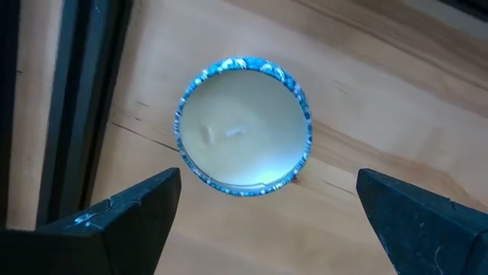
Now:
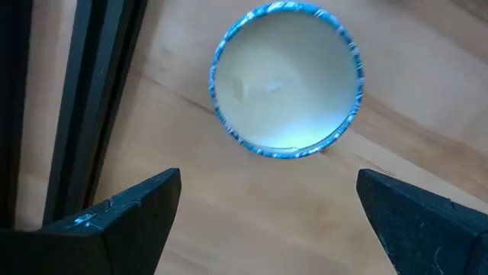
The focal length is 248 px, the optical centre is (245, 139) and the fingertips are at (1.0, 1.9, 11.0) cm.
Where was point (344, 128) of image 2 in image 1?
[301, 165]
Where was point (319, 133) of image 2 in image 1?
[281, 169]
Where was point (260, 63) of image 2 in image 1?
[221, 112]
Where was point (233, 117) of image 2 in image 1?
[202, 160]
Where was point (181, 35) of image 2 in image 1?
[153, 89]
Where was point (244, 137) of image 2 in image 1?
[213, 178]
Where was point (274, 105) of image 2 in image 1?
[237, 147]
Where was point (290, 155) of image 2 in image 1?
[256, 192]
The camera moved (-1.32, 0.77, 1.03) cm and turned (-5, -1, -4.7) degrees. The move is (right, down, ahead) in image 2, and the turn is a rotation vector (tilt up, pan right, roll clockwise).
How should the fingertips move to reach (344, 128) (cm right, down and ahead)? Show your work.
Same point in image 1: (301, 165)
Lens distortion: small
Corrected for the turn = (301, 165) rotated by (5, 1, 4.7) degrees = (304, 148)
Shift in x = 304 − 344 = -40 px
Pixels from centre = 304 − 245 = 59 px
Depth = (focal length × move right − pixels from centre × move ahead) ÷ shift = (248 × (-1.32) − 59 × 1.03) ÷ (-40) = (-327.36 − 60.77) ÷ (-40) = -388.13 ÷ (-40) = 9.7 cm
Right of the camera = (x − centre x) × depth ÷ focal length = (344 − 245) × 9.7 ÷ 248 = 3.9 cm
Down from the camera = (y − centre y) × depth ÷ focal length = (128 − 139) × 9.7 ÷ 248 = -0.4 cm
From the fingertips = (right, down, depth) − fingertips = (3.9, -0.4, 9.7) − (1.0, 1.9, 11.0) = (2.9, -2.3, -1.3) cm
Between the fingers? no
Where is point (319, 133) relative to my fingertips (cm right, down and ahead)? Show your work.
Same point in image 1: (281, 169)
Lens distortion: small
Corrected for the turn = (281, 169) rotated by (5, 1, 4.7) degrees = (283, 150)
Shift in x = 283 − 319 = -36 px
Pixels from centre = 283 − 245 = 38 px
Depth = (focal length × move right − pixels from centre × move ahead) ÷ shift = (248 × (-1.32) − 38 × 1.03) ÷ (-36) = (-327.36 − 39.14) ÷ (-36) = -366.5 ÷ (-36) = 10.2 cm
Right of the camera = (x − centre x) × depth ÷ focal length = (319 − 245) × 10.2 ÷ 248 = 3.0 cm
Down from the camera = (y − centre y) × depth ÷ focal length = (133 − 139) × 10.2 ÷ 248 = -0.2 cm
From the fingertips = (right, down, depth) − fingertips = (3.0, -0.2, 10.2) − (1.0, 1.9, 11.0) = (2.0, -2.1, -0.8) cm
Between the fingers? no
